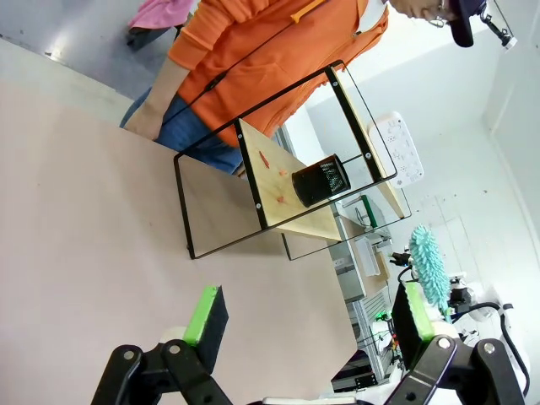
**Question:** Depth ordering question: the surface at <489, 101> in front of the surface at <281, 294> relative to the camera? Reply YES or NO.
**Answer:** NO

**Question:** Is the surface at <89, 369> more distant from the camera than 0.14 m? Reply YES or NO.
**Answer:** YES

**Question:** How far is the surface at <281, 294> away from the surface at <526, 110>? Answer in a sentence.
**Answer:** I get 3.01 m.

